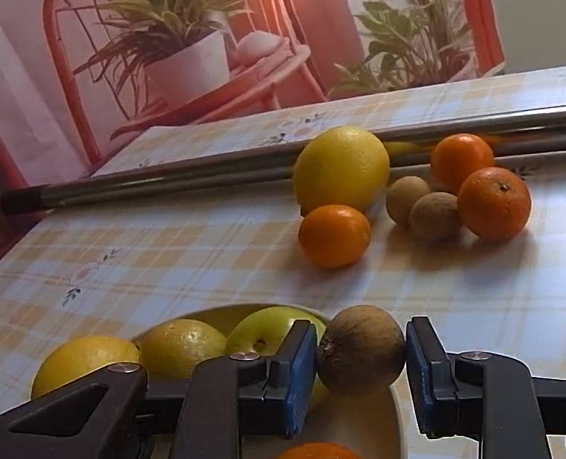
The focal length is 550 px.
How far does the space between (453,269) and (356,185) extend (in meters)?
0.081

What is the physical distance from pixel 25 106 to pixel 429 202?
2.218 ft

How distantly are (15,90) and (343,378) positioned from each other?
76.6cm

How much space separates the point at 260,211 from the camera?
404 millimetres

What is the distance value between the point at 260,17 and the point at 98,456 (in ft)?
2.967

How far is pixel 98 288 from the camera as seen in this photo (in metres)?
0.412

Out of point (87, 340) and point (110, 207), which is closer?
point (87, 340)

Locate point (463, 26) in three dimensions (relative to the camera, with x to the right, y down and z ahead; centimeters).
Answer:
(38.4, -44.3, 109.6)

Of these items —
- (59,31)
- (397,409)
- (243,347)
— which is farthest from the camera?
(59,31)

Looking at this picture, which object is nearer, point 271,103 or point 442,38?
point 271,103

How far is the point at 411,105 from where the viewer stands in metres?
0.458

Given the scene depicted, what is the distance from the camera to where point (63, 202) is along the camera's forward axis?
0.603m

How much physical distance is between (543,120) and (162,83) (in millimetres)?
666

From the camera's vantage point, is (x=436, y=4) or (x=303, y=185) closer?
(x=303, y=185)

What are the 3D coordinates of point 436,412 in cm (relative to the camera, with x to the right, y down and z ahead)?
(2.7, 3.3, 9.4)

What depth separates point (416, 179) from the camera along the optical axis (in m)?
0.307

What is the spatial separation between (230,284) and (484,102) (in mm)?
241

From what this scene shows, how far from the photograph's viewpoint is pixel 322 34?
956 millimetres

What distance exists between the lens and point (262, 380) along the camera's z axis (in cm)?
10.4

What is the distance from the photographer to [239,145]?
0.540 metres

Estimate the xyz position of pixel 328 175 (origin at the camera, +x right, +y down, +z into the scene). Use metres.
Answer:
(0.026, -0.031, 0.320)

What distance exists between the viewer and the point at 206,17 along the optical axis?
839 mm

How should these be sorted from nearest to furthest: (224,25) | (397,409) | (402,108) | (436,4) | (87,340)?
(397,409)
(87,340)
(402,108)
(224,25)
(436,4)
